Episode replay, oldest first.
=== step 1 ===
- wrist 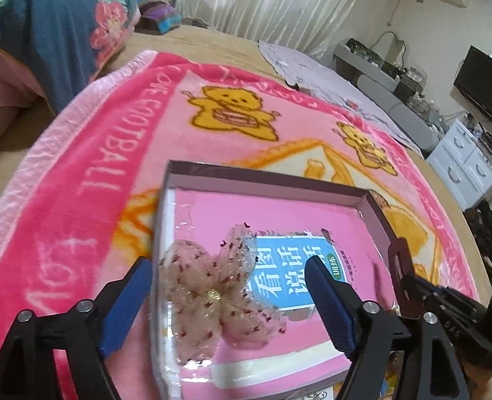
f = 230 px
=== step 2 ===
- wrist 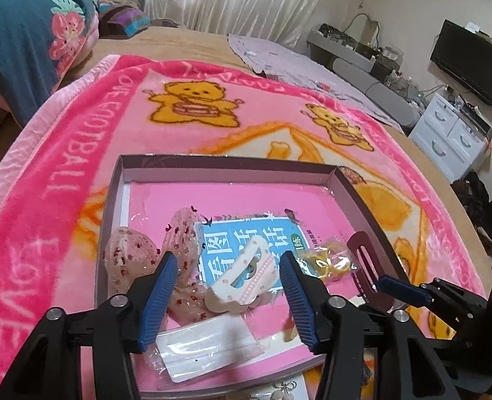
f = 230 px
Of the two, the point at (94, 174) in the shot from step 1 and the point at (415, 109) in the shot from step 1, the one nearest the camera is the point at (94, 174) in the shot from step 1.
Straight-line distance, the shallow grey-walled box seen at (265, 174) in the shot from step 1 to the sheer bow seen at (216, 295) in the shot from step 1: 157 mm.
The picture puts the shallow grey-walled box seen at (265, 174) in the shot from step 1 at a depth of 273 mm.
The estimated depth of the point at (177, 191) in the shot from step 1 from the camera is 251 mm.
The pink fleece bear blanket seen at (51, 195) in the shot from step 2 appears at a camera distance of 194 mm.
